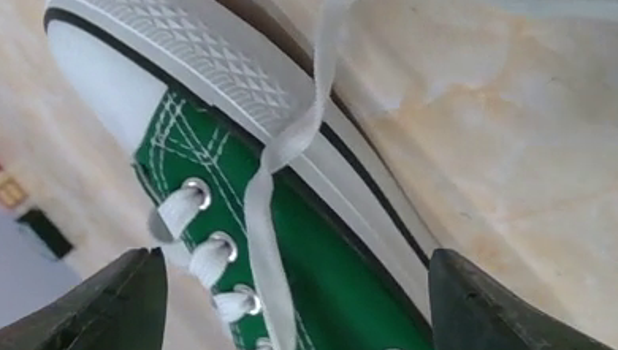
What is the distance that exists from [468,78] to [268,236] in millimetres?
68

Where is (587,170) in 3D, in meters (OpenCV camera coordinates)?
(0.065, -0.001, 0.159)

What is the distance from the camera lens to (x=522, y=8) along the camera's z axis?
142 millimetres

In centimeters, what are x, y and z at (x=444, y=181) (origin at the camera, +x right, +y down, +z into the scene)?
(3.9, 0.2, 19.9)

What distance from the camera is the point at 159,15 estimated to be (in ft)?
0.650

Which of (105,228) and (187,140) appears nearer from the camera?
(187,140)

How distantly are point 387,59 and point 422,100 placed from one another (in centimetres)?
1.4

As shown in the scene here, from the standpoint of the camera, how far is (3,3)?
0.345m

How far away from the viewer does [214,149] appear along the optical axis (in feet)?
0.642

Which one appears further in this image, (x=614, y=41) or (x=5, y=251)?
(x=5, y=251)

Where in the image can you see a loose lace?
(590, 8)

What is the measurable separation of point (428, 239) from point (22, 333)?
0.145 meters

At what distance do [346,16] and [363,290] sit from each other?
3.10 inches

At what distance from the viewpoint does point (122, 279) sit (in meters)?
0.118

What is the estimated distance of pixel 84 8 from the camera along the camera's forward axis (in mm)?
202

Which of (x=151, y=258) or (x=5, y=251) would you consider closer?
(x=151, y=258)

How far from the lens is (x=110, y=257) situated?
0.563m

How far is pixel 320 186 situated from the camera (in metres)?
0.200
